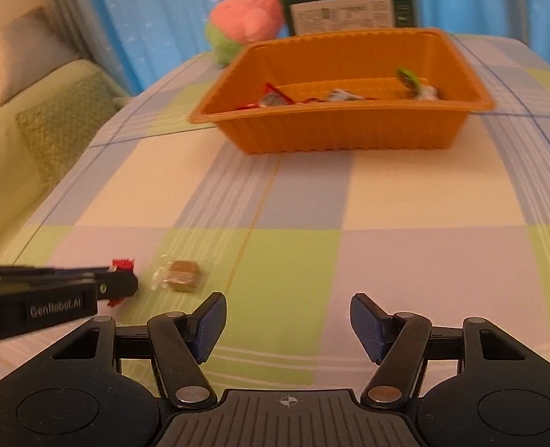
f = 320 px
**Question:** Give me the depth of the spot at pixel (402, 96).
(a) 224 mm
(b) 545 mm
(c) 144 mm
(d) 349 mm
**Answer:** (d) 349 mm

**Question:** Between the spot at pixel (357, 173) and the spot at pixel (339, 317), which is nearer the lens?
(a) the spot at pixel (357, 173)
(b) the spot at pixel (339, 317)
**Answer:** (b) the spot at pixel (339, 317)

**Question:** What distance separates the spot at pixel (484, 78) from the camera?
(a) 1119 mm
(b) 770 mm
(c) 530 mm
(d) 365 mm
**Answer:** (d) 365 mm

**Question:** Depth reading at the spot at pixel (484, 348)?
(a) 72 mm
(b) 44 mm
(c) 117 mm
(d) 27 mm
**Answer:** (a) 72 mm

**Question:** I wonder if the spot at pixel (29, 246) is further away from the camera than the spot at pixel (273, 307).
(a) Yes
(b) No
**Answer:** (a) Yes

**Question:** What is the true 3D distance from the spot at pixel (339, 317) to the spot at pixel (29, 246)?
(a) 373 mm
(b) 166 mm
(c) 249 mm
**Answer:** (a) 373 mm

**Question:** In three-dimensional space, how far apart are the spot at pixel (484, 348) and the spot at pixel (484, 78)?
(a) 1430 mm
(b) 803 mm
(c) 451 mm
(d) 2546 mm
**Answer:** (c) 451 mm

